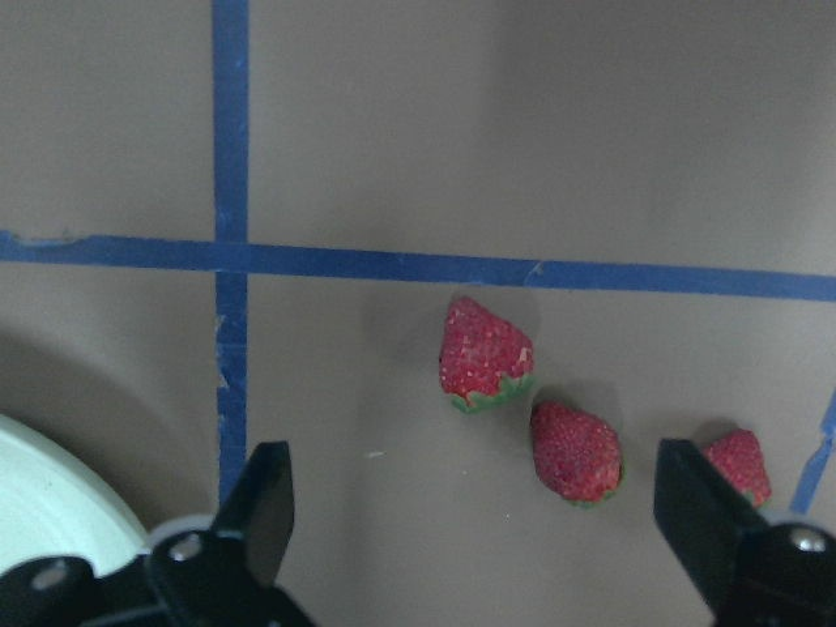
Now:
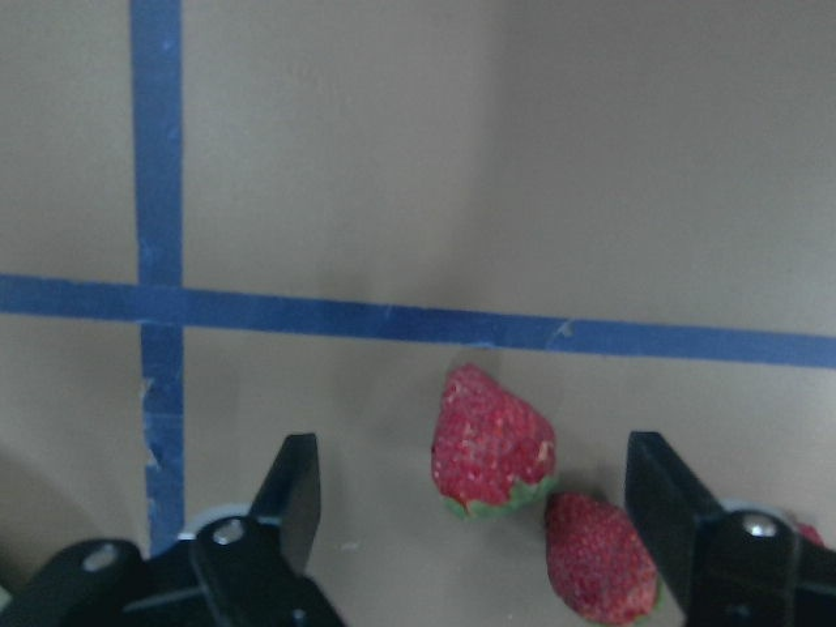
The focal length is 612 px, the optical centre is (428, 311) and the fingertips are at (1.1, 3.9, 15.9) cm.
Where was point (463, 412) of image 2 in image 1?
[462, 329]
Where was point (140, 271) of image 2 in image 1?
[216, 230]
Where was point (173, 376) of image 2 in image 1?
[239, 314]
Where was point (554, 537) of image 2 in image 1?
[537, 434]
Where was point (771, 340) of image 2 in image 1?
[701, 274]
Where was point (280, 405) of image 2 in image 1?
[322, 333]
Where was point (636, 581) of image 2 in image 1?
[602, 462]
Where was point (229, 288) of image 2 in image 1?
[282, 242]
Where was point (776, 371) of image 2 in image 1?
[711, 300]
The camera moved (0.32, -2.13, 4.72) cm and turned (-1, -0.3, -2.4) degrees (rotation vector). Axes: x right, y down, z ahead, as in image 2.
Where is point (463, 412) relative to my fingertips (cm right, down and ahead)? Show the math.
In image 1: (462, 329)
Lens distortion: small
With the camera's turn undone = (462, 329) rotated by (1, 0.3, 2.4) degrees = (465, 320)
Disparity in y = 320 - 412 = -92 px
Pixels from centre = 320 - 311 = 9 px
Depth = (focal length * move down - pixels from centre * move ahead) / disparity = (612 * (-2.13) - 9 * 4.72) / (-92) = (-1303.56 - 42.48) / (-92) = -1346.04 / (-92) = 14.6 cm
Right of the camera = (x - centre x) * depth / focal length = (463 - 428) * 14.6 / 612 = 0.8 cm
Down from the camera = (y - centre y) * depth / focal length = (412 - 311) * 14.6 / 612 = 2.4 cm
Offset = (right, down, depth) - fingertips = (0.8, 2.4, 14.6) - (1.1, 3.9, 15.9) = (-0.3, -1.5, -1.3) cm
If I closed now, would that point be between the fingertips? maybe
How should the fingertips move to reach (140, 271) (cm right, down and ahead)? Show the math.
In image 1: (216, 230)
Lens distortion: small
With the camera's turn undone = (216, 230) rotated by (1, 0.3, 2.4) degrees = (223, 211)
Disparity in x = 223 - 140 = 83 px
Pixels from centre = 223 - 428 = -205 px
Depth = (focal length * move right - pixels from centre * move ahead) / disparity = (612 * 0.32 - (-205) * 4.72) / 83 = (195.84 - (-967.6)) / 83 = 1163.44 / 83 = 14.0 cm
Right of the camera = (x - centre x) * depth / focal length = (140 - 428) * 14.0 / 612 = -6.6 cm
Down from the camera = (y - centre y) * depth / focal length = (271 - 311) * 14.0 / 612 = -0.9 cm
Offset = (right, down, depth) - fingertips = (-6.6, -0.9, 14.0) - (1.1, 3.9, 15.9) = (-7.7, -4.8, -1.9) cm
If I closed now, would that point be between the fingertips? no
